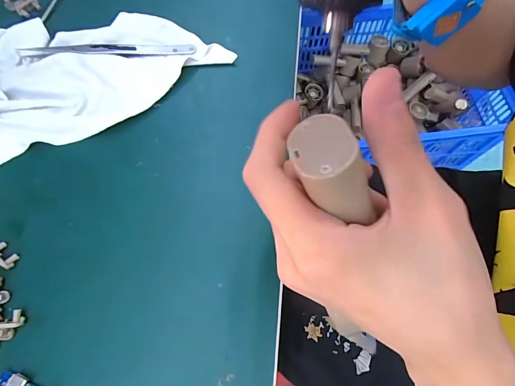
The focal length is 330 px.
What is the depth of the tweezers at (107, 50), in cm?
25.9
